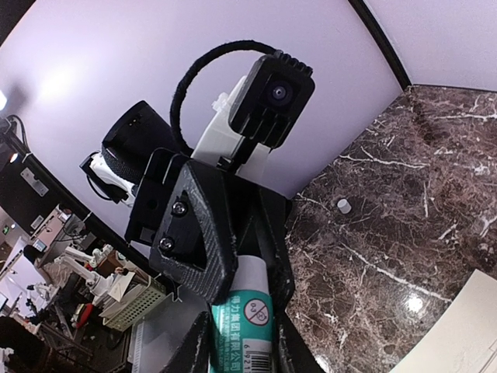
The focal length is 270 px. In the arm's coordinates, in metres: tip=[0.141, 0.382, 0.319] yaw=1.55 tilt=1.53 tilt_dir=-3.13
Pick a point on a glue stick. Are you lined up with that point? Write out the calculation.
Glue stick: at (244, 318)
Spot straight below the gripper: (242, 322)
Gap right in the image ~ 0.010 m
Gap up in the image ~ -0.008 m
Image right, in the arm's axes = (cos(yaw), sin(yaw)) = (cos(1.55), sin(1.55)) = (0.021, 1.000)
Image up, in the arm's axes = (-sin(yaw), cos(yaw)) = (-1.000, 0.021)
Move = gap right * image right + gap up * image up = 0.010 * (0.021, 1.000) + (-0.008) * (-1.000, 0.021) = (0.008, 0.010) m
Goal = tip + move = (0.141, 0.382) + (0.008, 0.010) = (0.149, 0.392) m
Distance to move = sqrt(0.008**2 + 0.010**2) = 0.013 m
Lined up (within 0.02 m)? 0.013 < 0.02, so yes
